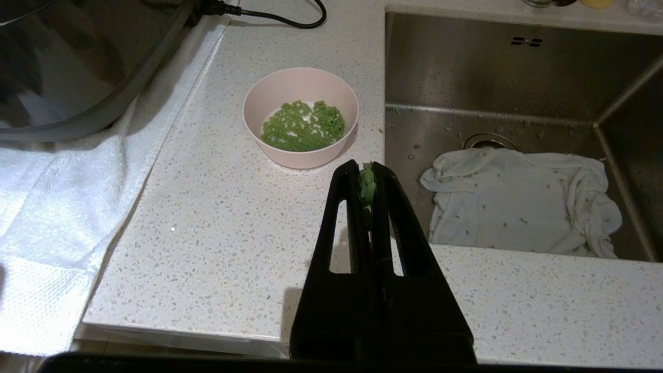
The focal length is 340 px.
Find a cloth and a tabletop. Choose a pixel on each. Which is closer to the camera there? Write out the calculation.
Cloth: at (522, 202), depth ≈ 55.1 cm
Tabletop: at (207, 249), depth ≈ 30.0 cm
Depths: 30.0 < 55.1
Closer to the camera: tabletop
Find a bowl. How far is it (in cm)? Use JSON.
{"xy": [301, 117], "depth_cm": 37.8}
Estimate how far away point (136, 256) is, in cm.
29.4
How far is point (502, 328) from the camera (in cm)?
27.1
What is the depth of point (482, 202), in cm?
54.6
